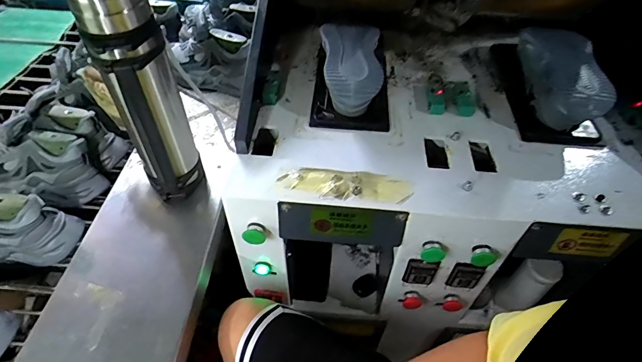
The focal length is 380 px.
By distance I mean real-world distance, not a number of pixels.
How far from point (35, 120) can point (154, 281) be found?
44.3 cm

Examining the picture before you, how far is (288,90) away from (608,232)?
601mm

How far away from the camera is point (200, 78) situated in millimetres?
1003

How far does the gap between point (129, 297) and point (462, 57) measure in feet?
2.77

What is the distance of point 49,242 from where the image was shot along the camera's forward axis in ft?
2.30

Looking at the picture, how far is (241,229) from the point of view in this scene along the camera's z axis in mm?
665

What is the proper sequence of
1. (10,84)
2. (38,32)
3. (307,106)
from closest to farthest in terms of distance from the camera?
1. (307,106)
2. (10,84)
3. (38,32)

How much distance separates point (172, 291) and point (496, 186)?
0.57 metres

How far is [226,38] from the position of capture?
37.50 inches

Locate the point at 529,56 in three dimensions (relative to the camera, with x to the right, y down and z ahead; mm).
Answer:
(407, -243, 751)

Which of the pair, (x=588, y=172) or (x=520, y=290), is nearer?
(x=588, y=172)

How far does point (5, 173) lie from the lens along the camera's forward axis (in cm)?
77.0

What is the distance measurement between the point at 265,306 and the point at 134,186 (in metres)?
0.38

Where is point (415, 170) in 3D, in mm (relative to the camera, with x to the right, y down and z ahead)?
(159, -18, 648)

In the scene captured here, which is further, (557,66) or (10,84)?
(10,84)

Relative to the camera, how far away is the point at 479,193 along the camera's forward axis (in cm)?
61.7

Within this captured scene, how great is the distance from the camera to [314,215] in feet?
2.04

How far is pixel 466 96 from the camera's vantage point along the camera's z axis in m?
0.76

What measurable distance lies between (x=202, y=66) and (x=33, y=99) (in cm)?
36.9

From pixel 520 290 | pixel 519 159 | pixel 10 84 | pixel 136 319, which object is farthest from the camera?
pixel 10 84

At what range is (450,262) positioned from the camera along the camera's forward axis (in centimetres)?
69.0

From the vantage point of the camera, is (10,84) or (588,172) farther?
(10,84)

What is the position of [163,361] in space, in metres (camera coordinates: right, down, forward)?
(-0.240, 0.274, 0.586)
